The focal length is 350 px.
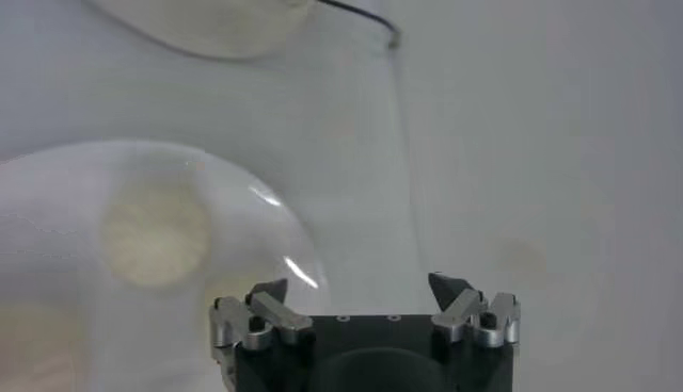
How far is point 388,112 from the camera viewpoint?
0.538 meters

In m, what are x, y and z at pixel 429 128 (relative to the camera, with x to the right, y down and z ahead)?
(0.126, -0.109, 0.518)

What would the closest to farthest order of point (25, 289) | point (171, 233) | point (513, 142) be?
point (25, 289)
point (171, 233)
point (513, 142)

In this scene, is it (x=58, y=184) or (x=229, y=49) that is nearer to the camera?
(x=58, y=184)

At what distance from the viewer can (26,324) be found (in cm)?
22.4

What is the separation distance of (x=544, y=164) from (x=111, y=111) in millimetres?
437

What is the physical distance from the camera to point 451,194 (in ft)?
1.603

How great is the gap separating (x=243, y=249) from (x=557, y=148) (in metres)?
0.354

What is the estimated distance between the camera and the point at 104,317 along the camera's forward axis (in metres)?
0.252

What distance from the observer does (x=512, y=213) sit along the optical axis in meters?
0.425

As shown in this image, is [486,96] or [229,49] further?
[486,96]

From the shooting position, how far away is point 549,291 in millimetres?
393

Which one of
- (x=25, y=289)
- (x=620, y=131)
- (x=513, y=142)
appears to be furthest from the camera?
(x=513, y=142)

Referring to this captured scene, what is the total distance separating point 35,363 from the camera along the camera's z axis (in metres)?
0.223

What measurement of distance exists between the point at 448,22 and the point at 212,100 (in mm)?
354

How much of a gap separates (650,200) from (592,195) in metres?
0.046

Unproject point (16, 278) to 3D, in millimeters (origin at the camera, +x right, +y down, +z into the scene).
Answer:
(-211, 49, 224)

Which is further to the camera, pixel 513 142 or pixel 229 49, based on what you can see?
pixel 513 142

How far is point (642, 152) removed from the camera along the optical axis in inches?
13.15

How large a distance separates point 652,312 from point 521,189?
0.556 ft

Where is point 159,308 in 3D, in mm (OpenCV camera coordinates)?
(-146, 84, 276)

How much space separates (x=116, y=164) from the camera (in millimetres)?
262

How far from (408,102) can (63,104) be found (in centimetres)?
43.0
